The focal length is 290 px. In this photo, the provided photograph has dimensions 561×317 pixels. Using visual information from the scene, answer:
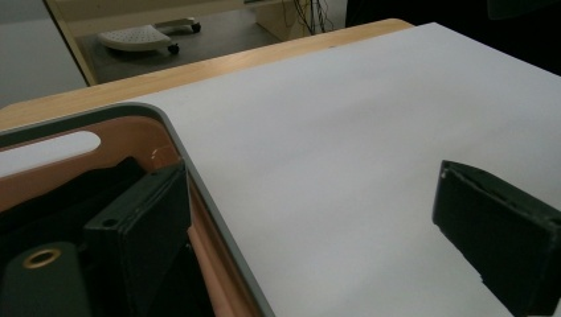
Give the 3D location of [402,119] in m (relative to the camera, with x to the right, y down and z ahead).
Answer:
(0.163, -0.052, 0.383)

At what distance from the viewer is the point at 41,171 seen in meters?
0.234

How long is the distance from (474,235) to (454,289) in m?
0.196

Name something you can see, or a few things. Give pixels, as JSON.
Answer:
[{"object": "basket", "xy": [205, 218]}]

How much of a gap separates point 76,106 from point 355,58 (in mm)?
442

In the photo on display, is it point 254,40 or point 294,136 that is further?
point 254,40

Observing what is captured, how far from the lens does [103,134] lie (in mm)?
243

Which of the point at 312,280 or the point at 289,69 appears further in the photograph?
the point at 289,69

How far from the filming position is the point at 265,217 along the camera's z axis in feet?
0.887

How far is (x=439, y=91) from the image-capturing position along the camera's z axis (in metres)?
0.433

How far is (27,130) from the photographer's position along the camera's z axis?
8.30 inches

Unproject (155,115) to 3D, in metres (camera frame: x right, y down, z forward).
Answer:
(-0.103, -0.035, 0.235)

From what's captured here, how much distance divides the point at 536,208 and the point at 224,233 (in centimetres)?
13.3

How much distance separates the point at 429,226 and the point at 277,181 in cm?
15.3

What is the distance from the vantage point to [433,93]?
0.430 m

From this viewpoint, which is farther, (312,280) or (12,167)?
(12,167)

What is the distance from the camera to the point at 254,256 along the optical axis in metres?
0.243

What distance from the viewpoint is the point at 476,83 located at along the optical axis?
1.493 feet
